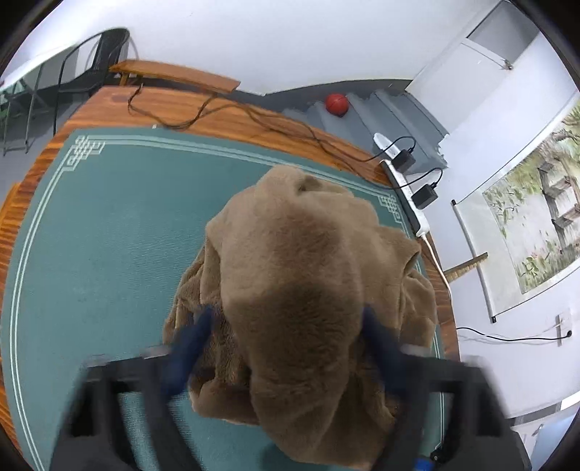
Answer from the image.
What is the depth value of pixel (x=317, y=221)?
99 millimeters
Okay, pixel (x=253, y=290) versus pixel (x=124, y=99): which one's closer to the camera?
pixel (x=253, y=290)
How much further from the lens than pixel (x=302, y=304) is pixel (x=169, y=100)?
274 millimeters
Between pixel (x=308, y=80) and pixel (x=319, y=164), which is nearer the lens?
pixel (x=319, y=164)
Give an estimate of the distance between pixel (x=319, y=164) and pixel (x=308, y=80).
1477 millimeters
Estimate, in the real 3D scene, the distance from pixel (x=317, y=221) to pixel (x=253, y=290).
41 millimeters
